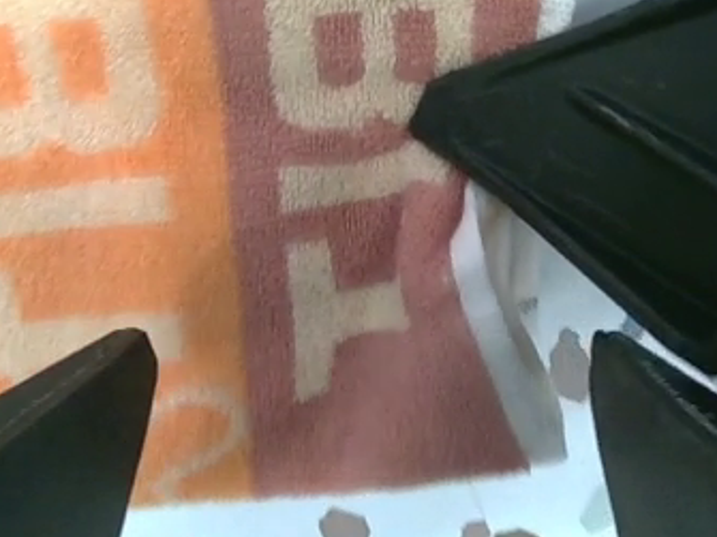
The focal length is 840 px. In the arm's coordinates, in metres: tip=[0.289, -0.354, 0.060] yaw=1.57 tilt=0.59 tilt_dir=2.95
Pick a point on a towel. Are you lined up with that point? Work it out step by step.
Towel: at (37, 112)
Where the gripper would land: (356, 291)
Error right in the picture ≈ -0.059 m
Error up in the picture ≈ 0.039 m
Picture right, in the arm's axes = (cos(yaw), sin(yaw)) = (cos(1.57), sin(1.57)) = (0.001, 1.000)
Picture up, in the arm's axes = (-sin(yaw), cos(yaw)) = (-1.000, 0.001)
Move = error right × picture right + error up × picture up = -0.059 × (0.001, 1.000) + 0.039 × (-1.000, 0.001) = (-0.039, -0.059) m
Goal = tip + move = (0.289, -0.354) + (-0.039, -0.059) = (0.250, -0.413) m
Distance to move = √((-0.039)² + (-0.059)²) = 0.071 m
Lined up (within 0.02 m)? 0.071 ≥ 0.02, so no
